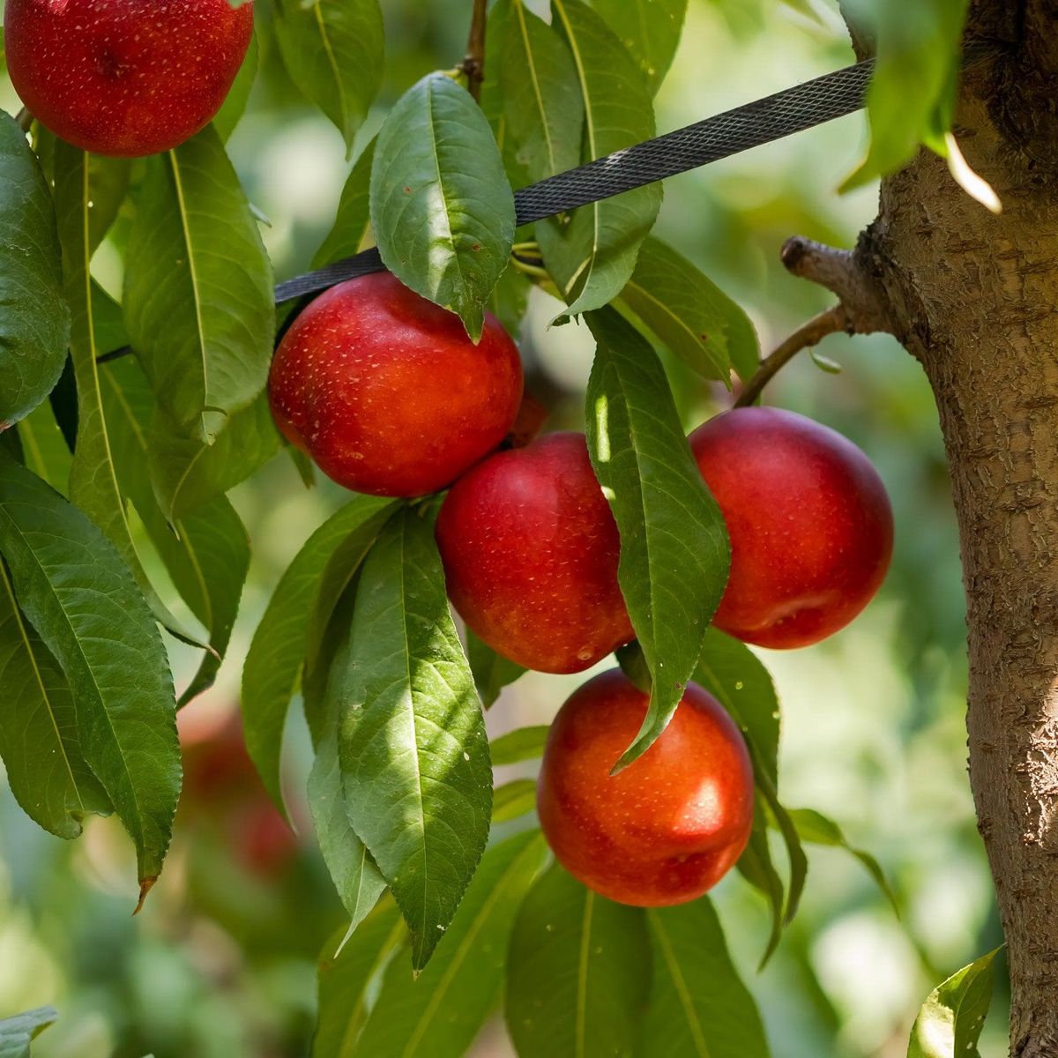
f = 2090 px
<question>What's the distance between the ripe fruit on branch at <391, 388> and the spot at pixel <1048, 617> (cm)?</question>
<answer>18.5</answer>
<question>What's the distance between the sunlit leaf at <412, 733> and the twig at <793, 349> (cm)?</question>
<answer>18.0</answer>
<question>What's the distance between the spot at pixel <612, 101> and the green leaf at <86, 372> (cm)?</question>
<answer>17.9</answer>
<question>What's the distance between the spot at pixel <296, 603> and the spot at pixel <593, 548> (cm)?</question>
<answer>12.6</answer>
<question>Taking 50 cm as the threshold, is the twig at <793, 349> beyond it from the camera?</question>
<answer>yes</answer>
